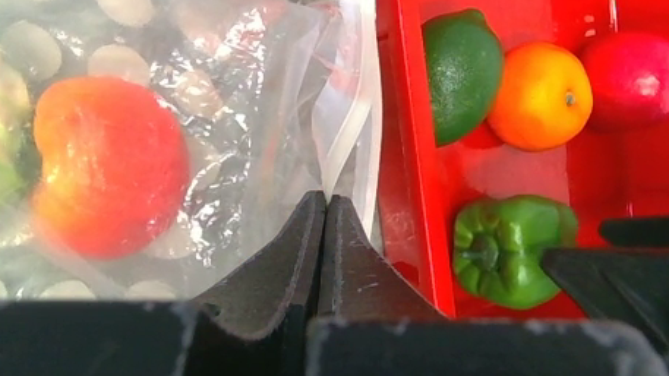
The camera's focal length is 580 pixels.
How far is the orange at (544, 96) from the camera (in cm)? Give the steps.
True span ~ 7.2 cm
Edge pixels: (529, 149), (559, 47)
Span in the image = sqrt((559 - 529)**2 + (149 - 47)**2) = 106 px
Distance from the camera = focal length * true span / span in the image = 580 * 7.2 / 106 = 39.4 cm
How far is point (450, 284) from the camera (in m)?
0.311
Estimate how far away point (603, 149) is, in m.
0.483
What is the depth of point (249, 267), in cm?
9.5
